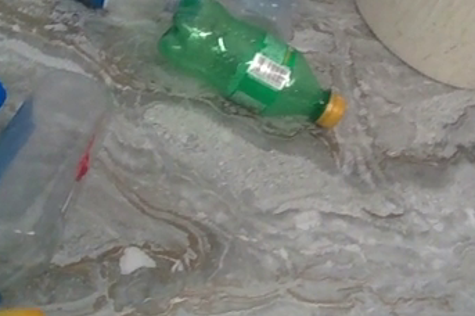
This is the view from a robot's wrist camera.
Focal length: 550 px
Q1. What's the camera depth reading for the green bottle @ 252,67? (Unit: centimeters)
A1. 41.9 cm.

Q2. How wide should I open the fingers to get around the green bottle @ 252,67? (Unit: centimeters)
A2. roughly 5.9 cm

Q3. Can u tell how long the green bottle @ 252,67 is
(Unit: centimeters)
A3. 15.8 cm or so.

